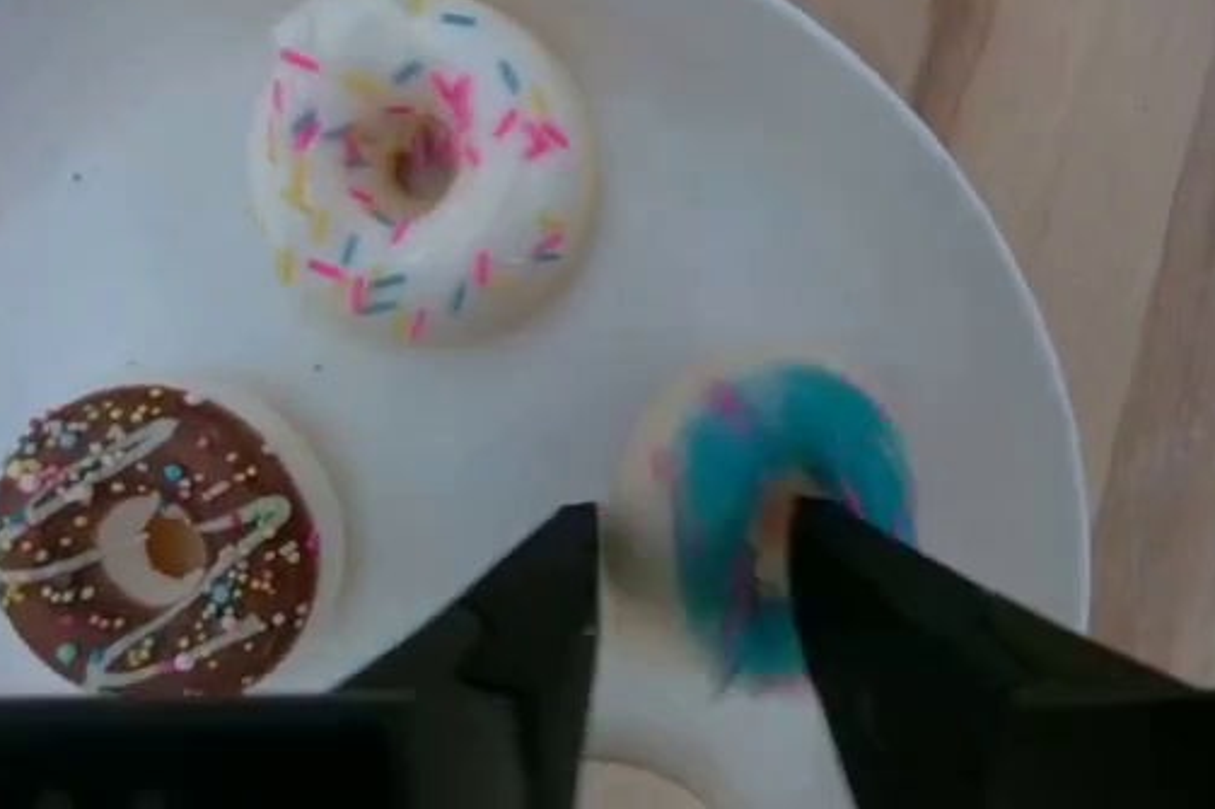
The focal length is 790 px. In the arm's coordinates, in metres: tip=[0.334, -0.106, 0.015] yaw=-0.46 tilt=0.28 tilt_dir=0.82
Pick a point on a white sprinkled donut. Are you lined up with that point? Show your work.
White sprinkled donut: at (416, 158)
Spot straight below the gripper: (677, 503)
Offset right in the image ≈ -0.038 m
Offset up in the image ≈ 0.052 m
Image right, in the arm's axes = (cos(yaw), sin(yaw)) = (cos(-0.46), sin(-0.46)) = (0.896, -0.444)
Image up, in the arm's axes = (-sin(yaw), cos(yaw)) = (0.444, 0.896)
Move = offset right × image right + offset up × image up = -0.038 × (0.896, -0.444) + 0.052 × (0.444, 0.896) = (-0.011, 0.063) m
New position = tip + move = (0.334, -0.106) + (-0.011, 0.063) = (0.323, -0.043) m
Length of the move = √((-0.011)² + 0.063²) = 0.064 m
Lined up (within 0.02 m)? 0.064 ≥ 0.02, so no
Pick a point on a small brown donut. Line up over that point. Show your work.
Small brown donut: at (150, 542)
Spot straight below the gripper: (677, 503)
Offset right in the image ≈ -0.076 m
Offset up in the image ≈ -0.003 m
Image right, in the arm's axes = (cos(yaw), sin(yaw)) = (cos(-0.46), sin(-0.46)) = (0.896, -0.444)
Image up, in the arm's axes = (-sin(yaw), cos(yaw)) = (0.444, 0.896)
Move = offset right × image right + offset up × image up = -0.076 × (0.896, -0.444) + (-0.003) × (0.444, 0.896) = (-0.069, 0.031) m
New position = tip + move = (0.334, -0.106) + (-0.069, 0.031) = (0.265, -0.075) m
Length of the move = √((-0.069)² + 0.031²) = 0.076 m
Lined up before the move (within 0.02 m)? 0.076 ≥ 0.02, so no
